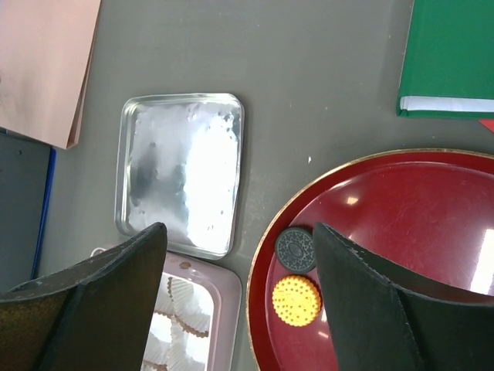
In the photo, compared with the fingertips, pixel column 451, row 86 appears higher.
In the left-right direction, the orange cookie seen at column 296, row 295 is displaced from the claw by 5.1 centimetres to the right.
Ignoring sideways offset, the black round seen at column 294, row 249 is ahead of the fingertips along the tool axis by 6.0 centimetres.
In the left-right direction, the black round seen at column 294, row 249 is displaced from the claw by 4.9 centimetres to the right.
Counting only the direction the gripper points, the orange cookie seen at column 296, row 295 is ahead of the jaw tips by 2.7 centimetres.
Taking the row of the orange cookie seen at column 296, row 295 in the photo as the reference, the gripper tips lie above it.
